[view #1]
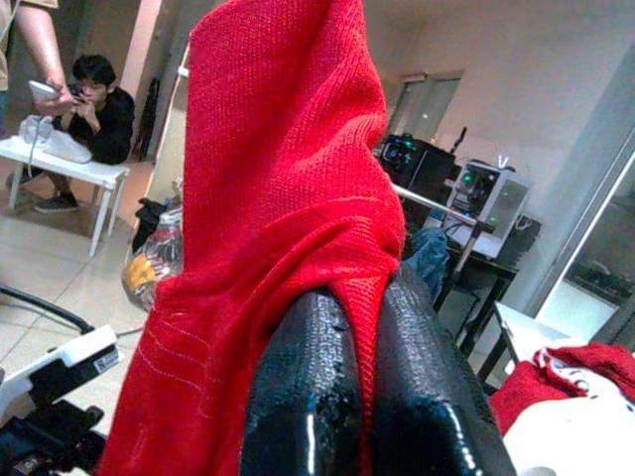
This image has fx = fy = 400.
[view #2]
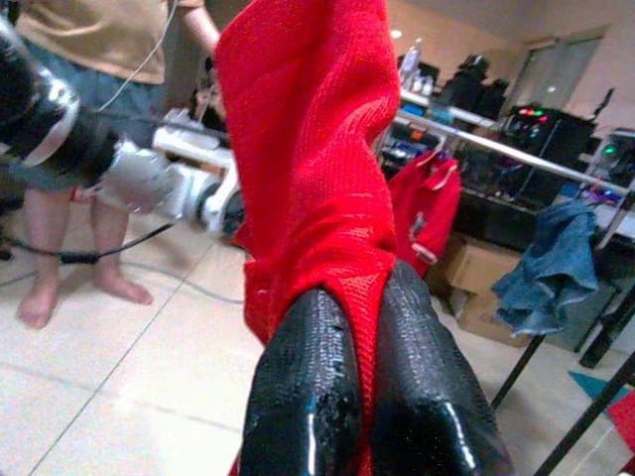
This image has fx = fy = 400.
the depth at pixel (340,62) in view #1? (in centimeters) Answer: about 9.9 centimetres
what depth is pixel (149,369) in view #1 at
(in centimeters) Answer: about 11.5 centimetres
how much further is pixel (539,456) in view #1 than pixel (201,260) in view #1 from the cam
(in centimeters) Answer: about 32.3 centimetres
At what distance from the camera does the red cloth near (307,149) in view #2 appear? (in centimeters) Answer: about 10.6 centimetres
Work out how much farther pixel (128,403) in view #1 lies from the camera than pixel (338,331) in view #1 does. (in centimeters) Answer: about 5.8 centimetres
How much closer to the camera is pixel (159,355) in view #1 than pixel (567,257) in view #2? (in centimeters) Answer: 84.4 centimetres
